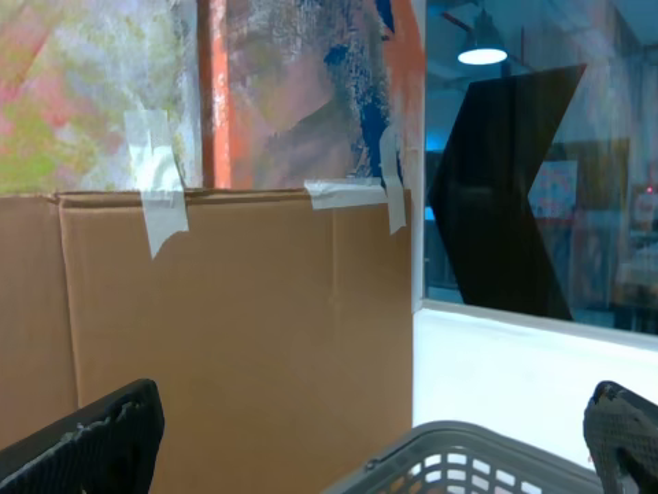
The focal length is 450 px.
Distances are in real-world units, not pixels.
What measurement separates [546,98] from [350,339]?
0.531m

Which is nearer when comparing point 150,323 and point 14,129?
point 14,129

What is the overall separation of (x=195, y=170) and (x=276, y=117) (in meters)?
0.149

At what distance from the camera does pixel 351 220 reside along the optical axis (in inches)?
29.65

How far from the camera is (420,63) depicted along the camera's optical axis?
2.845 feet

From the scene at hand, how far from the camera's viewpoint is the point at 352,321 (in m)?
0.773

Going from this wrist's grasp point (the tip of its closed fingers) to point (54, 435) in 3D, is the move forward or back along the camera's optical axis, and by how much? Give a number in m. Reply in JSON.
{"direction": "back", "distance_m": 0.020}

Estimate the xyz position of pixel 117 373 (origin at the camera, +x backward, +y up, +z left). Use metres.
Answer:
(-0.503, -0.137, 0.228)

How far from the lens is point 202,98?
56.1 cm

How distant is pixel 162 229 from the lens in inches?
20.77

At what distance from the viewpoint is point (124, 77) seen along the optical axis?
1.630ft

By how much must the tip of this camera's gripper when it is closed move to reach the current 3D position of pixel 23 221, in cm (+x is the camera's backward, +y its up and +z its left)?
(-34.1, 5.7, 28.8)

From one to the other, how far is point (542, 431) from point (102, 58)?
843 millimetres

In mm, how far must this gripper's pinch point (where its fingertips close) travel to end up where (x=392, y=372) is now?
810

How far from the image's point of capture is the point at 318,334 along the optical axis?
2.351ft

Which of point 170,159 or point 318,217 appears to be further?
point 318,217

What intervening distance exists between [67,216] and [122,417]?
432 mm

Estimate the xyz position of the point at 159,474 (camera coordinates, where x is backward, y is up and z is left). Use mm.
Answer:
(-542, -268, 198)

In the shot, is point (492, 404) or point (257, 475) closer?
point (257, 475)

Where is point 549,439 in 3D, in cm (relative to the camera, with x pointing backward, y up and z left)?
(-73.9, -33.6, -38.4)

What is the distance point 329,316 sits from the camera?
2.403 ft

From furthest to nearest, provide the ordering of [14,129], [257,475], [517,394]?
[517,394] → [257,475] → [14,129]

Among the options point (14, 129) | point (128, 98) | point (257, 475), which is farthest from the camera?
point (257, 475)

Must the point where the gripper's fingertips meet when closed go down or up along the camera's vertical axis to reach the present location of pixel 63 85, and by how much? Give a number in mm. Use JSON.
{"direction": "up", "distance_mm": 192}

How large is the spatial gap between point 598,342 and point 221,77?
2.261 feet

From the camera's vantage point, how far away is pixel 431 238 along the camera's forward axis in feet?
2.977

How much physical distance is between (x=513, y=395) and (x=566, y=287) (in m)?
0.222
